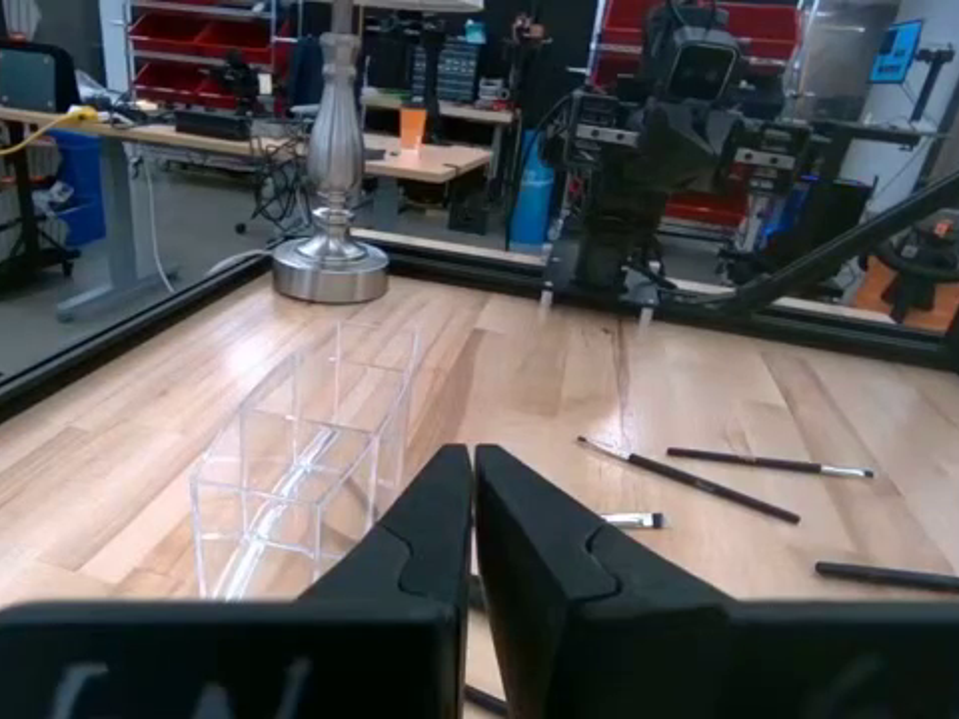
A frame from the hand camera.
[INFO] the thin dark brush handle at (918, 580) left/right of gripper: right
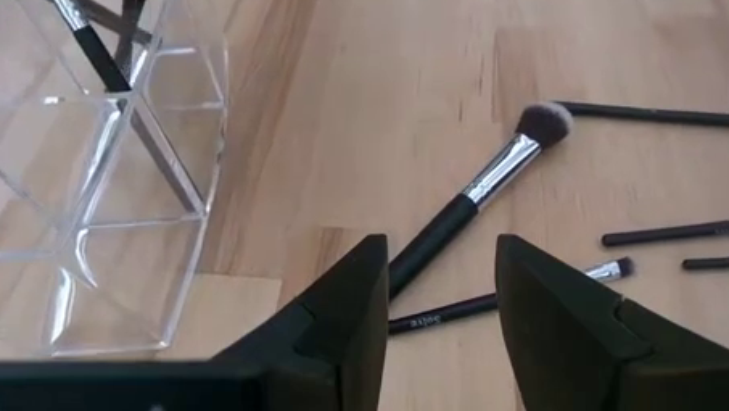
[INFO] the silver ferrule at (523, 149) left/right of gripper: right
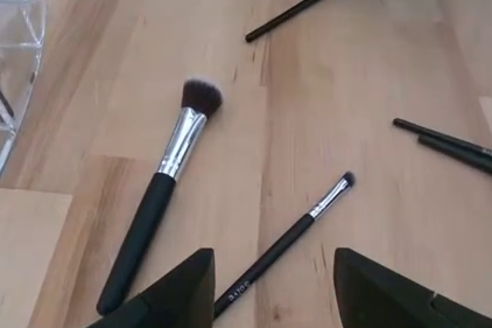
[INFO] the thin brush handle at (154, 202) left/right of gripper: left
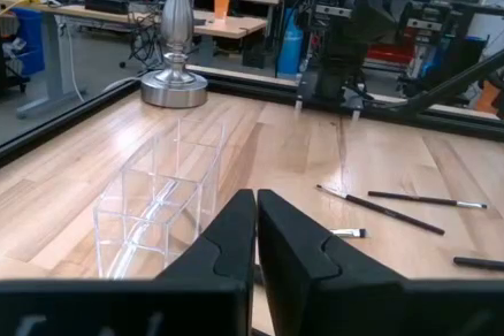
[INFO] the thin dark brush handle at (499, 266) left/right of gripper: right
